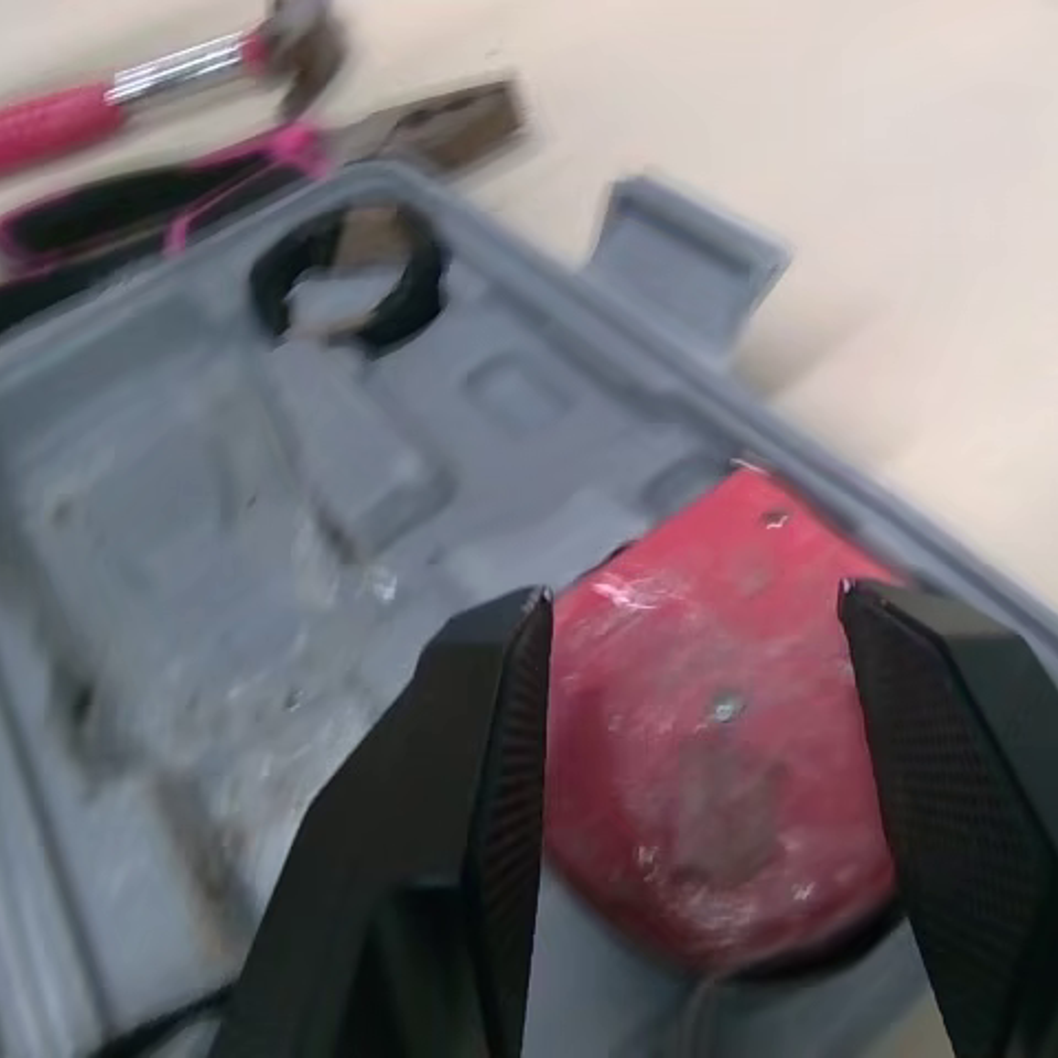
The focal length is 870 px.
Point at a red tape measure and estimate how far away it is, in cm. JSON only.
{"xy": [719, 750], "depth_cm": 10.9}
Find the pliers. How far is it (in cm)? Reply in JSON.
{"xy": [192, 190], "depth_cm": 25.1}
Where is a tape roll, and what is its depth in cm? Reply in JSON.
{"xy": [281, 289], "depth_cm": 19.8}
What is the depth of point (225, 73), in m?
0.30
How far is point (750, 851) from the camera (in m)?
0.10
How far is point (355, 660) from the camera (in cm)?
13.8
